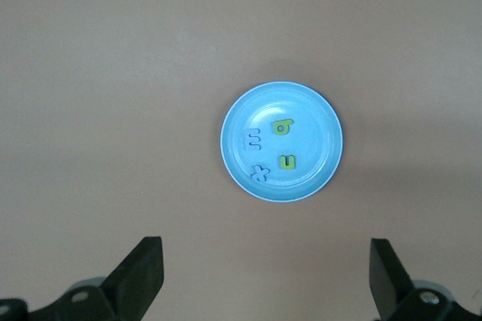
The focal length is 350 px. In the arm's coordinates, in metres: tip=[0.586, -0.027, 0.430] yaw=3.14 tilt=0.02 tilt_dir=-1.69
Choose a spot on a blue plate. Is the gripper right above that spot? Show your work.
Blue plate: at (282, 130)
Going straight down, the gripper lands at: (282, 144)
Gap right in the picture ~ 0.001 m
Gap up in the picture ~ 0.025 m
Picture right, in the arm's axes = (cos(yaw), sin(yaw)) = (cos(3.14), sin(3.14)) = (-1.000, 0.002)
Picture up, in the arm's axes = (-sin(yaw), cos(yaw)) = (-0.002, -1.000)
Move = gap right * picture right + gap up * picture up = 0.001 * (-1.000, 0.002) + 0.025 * (-0.002, -1.000) = (-0.001, -0.025) m
Target = tip + move = (0.586, -0.027) + (-0.001, -0.025) = (0.585, -0.052) m
Distance to move = sqrt((-0.001)**2 + (-0.025)**2) = 0.025 m
Lined up (within 0.02 m)? 0.025 >= 0.02, so no
